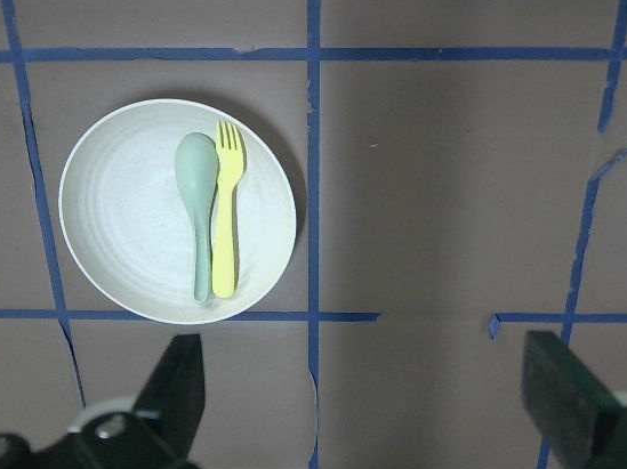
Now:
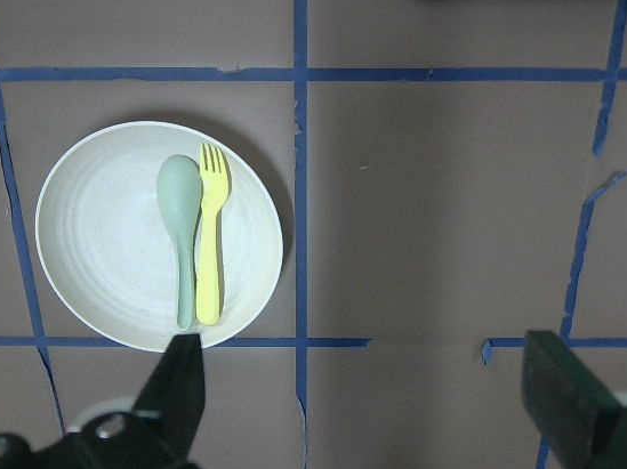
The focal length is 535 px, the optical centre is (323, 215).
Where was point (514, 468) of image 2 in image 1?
[520, 442]
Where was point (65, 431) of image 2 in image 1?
[85, 403]
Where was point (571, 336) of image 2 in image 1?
[577, 311]
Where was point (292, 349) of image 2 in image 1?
[305, 323]
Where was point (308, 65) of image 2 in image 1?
[321, 45]
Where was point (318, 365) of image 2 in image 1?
[329, 339]
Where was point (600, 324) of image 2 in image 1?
[605, 300]
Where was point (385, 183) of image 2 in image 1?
[395, 160]
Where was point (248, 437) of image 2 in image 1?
[261, 410]
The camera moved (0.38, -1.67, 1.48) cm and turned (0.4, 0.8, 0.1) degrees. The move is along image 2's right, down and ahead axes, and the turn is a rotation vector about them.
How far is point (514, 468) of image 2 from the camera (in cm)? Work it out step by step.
Same point in image 1: (520, 442)
Lens distortion: small
Without the rotation = (520, 442) rotated by (-0.4, -0.8, -0.1) degrees = (513, 445)
Shift in y = 445 − 468 = -23 px
Pixels from centre = 445 − 215 = 230 px
Depth = (focal length × move down − pixels from centre × move ahead) ÷ shift = (535 × (-1.67) − 230 × 1.48) ÷ (-23) = (-893.45 − 340.4) ÷ (-23) = -1233.85 ÷ (-23) = 53.6 cm
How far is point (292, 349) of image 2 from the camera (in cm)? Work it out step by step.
Same point in image 1: (305, 323)
Lens distortion: small
Without the rotation = (305, 323) rotated by (-0.4, -0.8, -0.1) degrees = (298, 327)
Shift in y = 327 − 349 = -22 px
Pixels from centre = 327 − 215 = 112 px
Depth = (focal length × move down − pixels from centre × move ahead) ÷ shift = (535 × (-1.67) − 112 × 1.48) ÷ (-22) = (-893.45 − 165.76) ÷ (-22) = -1059.21 ÷ (-22) = 48.1 cm
